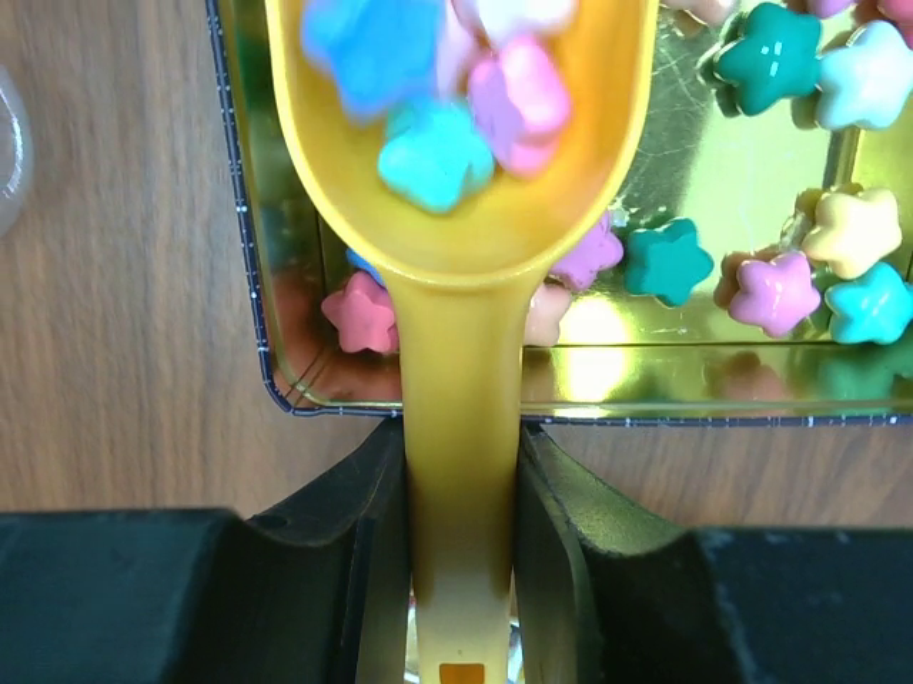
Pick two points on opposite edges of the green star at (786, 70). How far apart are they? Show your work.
Actual size ≈ 2.2 cm
Endpoints: (740, 35), (813, 90)
Apparent size = √((813 - 740)² + (90 - 35)²) = 91 px
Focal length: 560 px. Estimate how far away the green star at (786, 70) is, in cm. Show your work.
Depth = focal length × actual size / apparent size = 560 × 2.2 / 91 = 13.5 cm
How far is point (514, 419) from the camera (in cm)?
10.4
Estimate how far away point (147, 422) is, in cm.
19.1
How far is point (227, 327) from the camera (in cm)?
17.8
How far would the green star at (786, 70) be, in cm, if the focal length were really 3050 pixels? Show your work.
Depth = focal length × actual size / apparent size = 3050 × 2.2 / 91 = 73.7 cm
